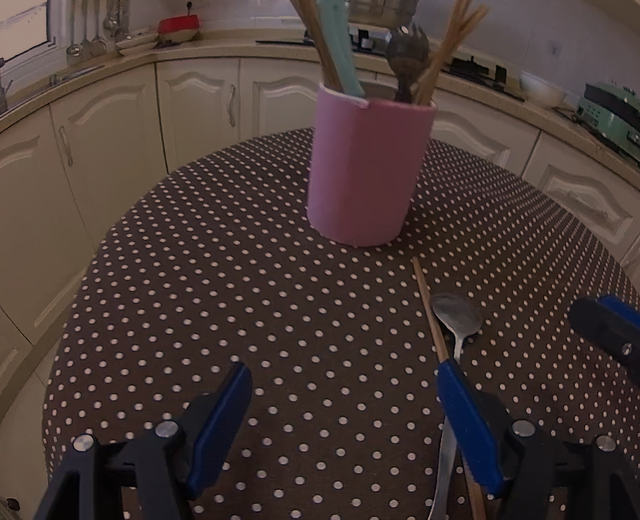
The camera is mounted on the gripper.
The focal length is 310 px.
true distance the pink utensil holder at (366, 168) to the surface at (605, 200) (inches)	29.9
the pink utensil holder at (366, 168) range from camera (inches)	7.4
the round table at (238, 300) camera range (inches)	7.3
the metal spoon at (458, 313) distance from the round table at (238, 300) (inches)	5.4
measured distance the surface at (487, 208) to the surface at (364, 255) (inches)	6.7
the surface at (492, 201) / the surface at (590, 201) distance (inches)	21.3
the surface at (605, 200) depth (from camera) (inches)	20.6
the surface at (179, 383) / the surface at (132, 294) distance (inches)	3.0
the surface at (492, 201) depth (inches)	12.1
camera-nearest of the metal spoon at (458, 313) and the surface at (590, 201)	metal spoon at (458, 313)
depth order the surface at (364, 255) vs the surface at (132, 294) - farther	surface at (364, 255)
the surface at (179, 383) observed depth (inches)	5.6
